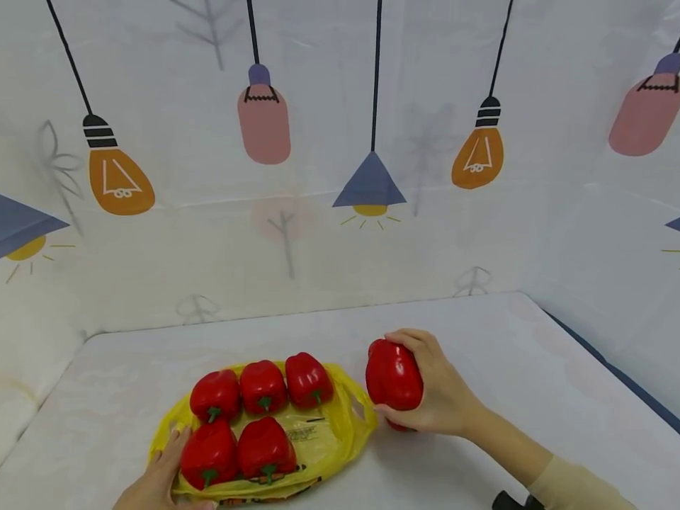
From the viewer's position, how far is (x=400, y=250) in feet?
2.260

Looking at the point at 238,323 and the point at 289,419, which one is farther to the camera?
the point at 238,323

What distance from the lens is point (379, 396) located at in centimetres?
39.0

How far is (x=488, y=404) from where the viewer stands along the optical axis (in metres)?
0.542

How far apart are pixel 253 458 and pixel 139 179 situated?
485 millimetres

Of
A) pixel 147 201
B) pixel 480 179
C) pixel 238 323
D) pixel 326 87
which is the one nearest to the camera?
pixel 326 87

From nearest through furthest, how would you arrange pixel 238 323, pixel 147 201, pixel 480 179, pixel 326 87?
pixel 326 87, pixel 147 201, pixel 480 179, pixel 238 323

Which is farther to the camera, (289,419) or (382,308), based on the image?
(382,308)

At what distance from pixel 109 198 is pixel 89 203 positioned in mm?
41

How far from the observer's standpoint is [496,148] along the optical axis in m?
0.596

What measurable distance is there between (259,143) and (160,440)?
531 mm

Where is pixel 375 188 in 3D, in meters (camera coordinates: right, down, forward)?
(0.063, -0.133, 0.584)

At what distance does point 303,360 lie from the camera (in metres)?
0.543

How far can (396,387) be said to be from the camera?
386mm

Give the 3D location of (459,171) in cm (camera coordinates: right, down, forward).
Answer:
(21.8, -16.9, 60.5)

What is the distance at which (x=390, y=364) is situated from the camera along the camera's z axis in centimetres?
40.1

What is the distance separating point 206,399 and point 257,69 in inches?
21.53

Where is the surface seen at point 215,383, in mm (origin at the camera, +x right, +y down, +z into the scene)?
(-198, 227, 506)

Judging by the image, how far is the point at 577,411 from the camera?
541 mm

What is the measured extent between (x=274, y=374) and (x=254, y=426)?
0.283 ft

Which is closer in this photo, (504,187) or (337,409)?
(337,409)

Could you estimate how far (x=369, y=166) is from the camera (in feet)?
1.866

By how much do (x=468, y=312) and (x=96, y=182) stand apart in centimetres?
76.4
